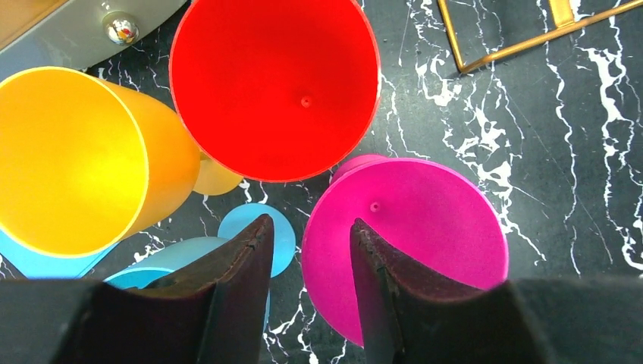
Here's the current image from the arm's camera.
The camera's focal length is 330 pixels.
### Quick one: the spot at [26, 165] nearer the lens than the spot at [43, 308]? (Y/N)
N.

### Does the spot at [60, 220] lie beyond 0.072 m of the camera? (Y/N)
Y.

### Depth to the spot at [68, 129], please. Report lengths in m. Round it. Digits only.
0.18

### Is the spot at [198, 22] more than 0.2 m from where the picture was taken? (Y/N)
N.

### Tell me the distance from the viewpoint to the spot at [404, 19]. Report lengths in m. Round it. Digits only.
0.27

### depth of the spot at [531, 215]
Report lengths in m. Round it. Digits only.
0.28

